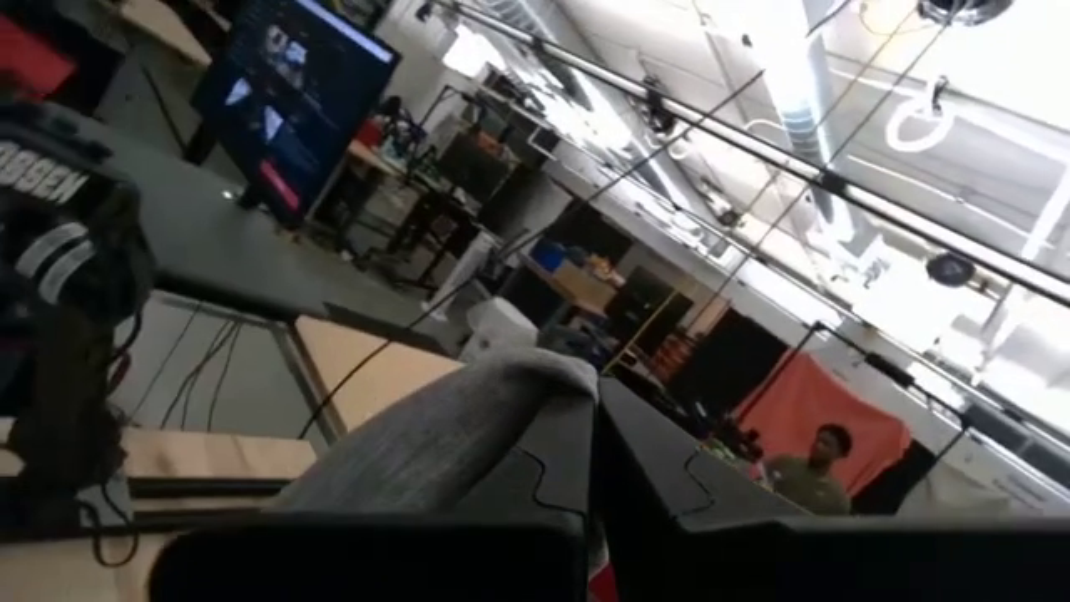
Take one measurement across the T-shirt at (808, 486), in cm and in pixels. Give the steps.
Real span ~ 52.5 cm
Endpoints: (769, 463), (848, 510)
Span in pixels = sqrt((848 - 769)**2 + (510 - 463)**2) = 92 px
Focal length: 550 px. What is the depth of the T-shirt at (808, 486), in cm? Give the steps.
Depth = focal length * real span / span in pixels = 550 * 52.5 / 92 = 313.9 cm
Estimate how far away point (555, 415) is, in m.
0.085
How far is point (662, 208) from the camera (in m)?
4.806
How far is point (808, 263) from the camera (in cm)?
449.5
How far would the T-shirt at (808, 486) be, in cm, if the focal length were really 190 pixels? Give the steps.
Depth = focal length * real span / span in pixels = 190 * 52.5 / 92 = 108.4 cm
